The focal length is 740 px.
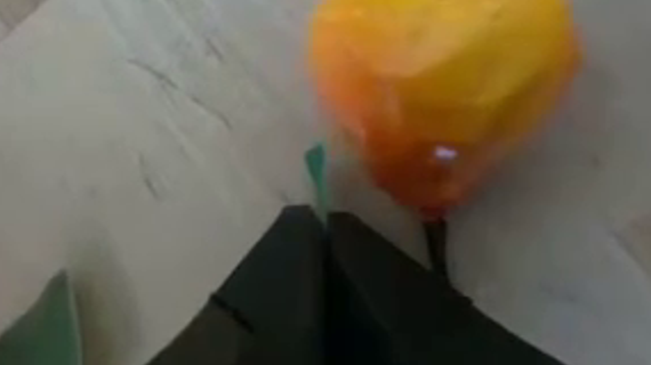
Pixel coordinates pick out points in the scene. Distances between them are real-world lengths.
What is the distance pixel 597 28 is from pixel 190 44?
0.06 meters

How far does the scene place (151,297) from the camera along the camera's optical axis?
11.5 centimetres

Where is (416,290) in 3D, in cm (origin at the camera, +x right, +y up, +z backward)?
(0.9, -1.1, -8.1)

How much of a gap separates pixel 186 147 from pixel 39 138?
0.081 ft

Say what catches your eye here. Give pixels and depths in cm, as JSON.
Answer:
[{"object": "yellow-orange fruit", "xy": [444, 71], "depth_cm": 8.1}]

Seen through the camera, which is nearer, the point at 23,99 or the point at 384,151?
the point at 384,151

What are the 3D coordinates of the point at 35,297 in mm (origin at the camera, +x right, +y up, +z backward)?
(-47, -19, -118)

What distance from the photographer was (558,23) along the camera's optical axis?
84 mm

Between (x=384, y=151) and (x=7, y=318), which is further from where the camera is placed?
(x=7, y=318)

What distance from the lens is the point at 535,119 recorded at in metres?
0.09

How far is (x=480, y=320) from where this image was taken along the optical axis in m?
0.07

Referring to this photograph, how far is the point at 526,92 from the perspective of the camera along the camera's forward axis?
0.273 feet

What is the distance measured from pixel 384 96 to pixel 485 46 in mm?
12

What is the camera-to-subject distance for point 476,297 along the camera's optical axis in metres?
0.11

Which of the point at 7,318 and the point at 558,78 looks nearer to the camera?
the point at 558,78

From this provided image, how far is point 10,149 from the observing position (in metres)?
0.12

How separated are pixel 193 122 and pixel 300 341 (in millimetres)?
51

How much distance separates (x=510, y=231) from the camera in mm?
107
